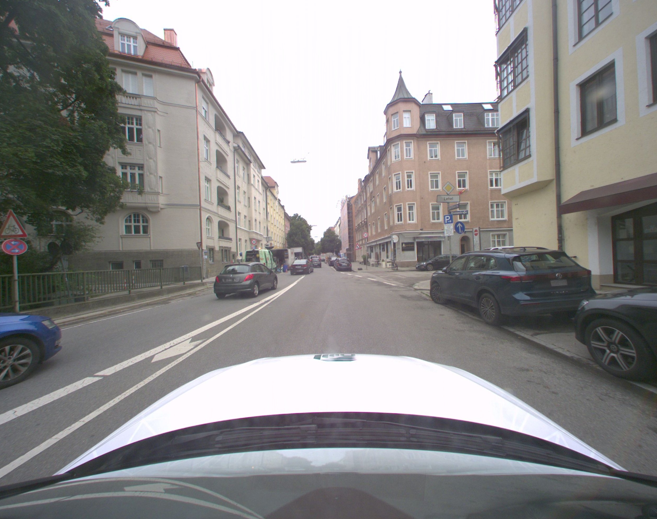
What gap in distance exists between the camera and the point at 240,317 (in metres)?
6.79

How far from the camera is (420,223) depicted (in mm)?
27236

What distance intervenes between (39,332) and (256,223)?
39.4m

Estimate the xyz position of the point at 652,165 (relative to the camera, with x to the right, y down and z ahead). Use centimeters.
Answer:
(863, -246, 665)

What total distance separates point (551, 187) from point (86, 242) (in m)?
22.2

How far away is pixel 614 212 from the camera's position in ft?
25.7

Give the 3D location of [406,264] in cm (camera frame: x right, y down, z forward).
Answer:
(841, 57, 2731)

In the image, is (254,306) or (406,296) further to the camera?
(406,296)

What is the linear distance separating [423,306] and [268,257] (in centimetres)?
1853

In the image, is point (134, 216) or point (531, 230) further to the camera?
point (134, 216)

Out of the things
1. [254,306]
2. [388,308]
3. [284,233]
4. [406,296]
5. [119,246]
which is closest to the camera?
[388,308]

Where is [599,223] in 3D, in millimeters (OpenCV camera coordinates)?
(8776, -1152, 8118)

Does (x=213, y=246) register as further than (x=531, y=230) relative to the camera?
Yes

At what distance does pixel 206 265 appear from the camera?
24228 millimetres

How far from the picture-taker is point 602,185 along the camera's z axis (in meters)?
7.91

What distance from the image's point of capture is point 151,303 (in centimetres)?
1033

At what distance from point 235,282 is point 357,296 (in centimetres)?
487

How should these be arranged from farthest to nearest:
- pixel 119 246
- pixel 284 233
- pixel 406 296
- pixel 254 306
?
pixel 284 233
pixel 119 246
pixel 406 296
pixel 254 306

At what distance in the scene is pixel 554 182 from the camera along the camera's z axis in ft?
31.4

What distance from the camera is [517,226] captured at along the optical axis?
1151 centimetres

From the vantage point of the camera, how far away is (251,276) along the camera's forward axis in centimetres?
1039

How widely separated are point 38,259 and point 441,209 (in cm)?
3093

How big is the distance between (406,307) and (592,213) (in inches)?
273
